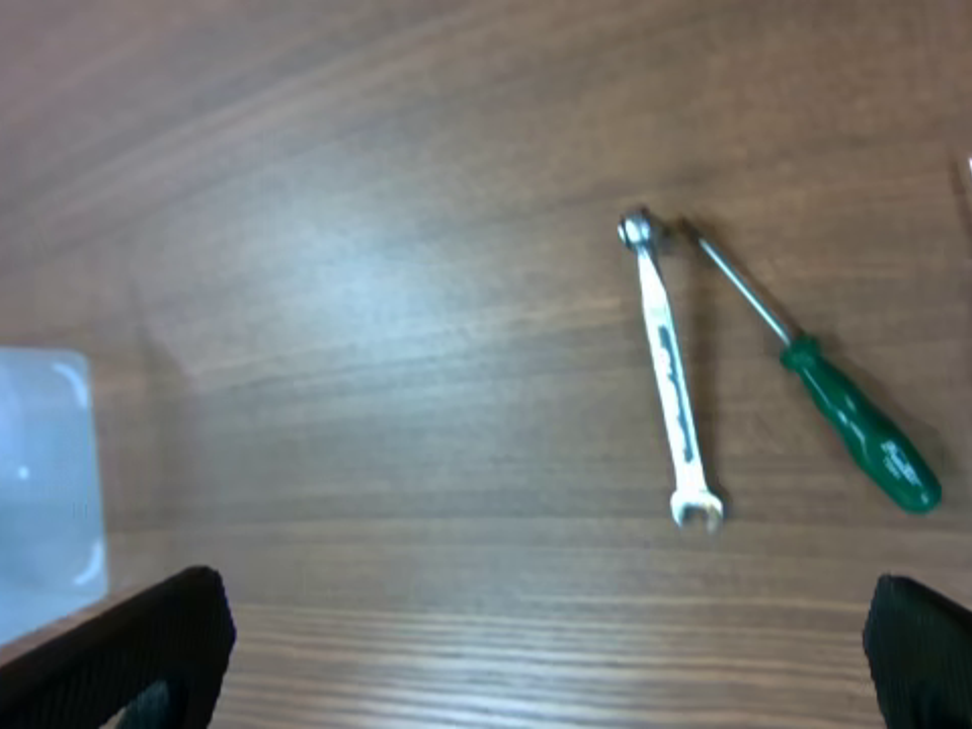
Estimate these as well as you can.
Q: Tell me the gap between the fingertips and the screwdriver near 883,452. Measure in cm.
A: 17.2 cm.
Q: How far is the container near 7,539 beyond where the jaws currently end, along the gripper axis? Measure in cm.
A: 21.4 cm.
Q: Where's the container near 7,539 relative to the claw, left or right?
A: Left.
